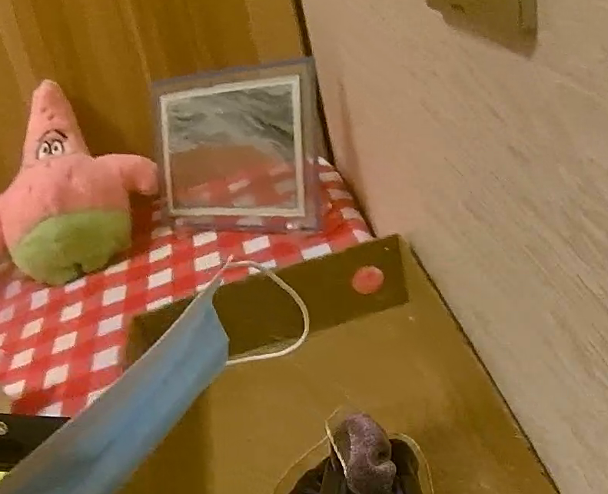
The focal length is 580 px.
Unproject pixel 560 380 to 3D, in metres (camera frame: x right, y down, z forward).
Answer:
(0.096, 0.048, 0.197)

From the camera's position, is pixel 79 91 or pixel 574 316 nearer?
pixel 574 316

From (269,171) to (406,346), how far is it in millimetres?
263

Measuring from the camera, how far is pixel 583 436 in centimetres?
18.4

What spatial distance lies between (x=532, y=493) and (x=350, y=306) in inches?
9.05

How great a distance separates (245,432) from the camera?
379mm

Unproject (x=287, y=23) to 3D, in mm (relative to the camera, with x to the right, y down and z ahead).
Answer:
(-27, -292, 712)

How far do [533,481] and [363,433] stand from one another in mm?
158

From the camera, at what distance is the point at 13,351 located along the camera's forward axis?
0.57 meters

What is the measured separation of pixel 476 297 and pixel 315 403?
15.1 cm

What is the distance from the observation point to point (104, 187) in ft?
2.12

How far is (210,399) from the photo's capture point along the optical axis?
417 millimetres

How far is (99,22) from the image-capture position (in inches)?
26.42

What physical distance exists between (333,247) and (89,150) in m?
0.36

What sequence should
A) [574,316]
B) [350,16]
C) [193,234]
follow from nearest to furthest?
[574,316] → [350,16] → [193,234]

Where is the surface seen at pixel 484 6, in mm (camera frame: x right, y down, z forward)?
(55, -81, 170)

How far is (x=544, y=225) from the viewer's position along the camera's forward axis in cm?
18.3

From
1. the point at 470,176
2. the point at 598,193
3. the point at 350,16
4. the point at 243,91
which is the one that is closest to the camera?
the point at 598,193

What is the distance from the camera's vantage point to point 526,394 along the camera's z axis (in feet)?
0.79

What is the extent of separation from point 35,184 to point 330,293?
39.2 cm

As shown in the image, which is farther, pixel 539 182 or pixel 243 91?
pixel 243 91

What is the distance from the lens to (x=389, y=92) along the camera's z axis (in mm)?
372

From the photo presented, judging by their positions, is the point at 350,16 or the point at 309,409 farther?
the point at 350,16
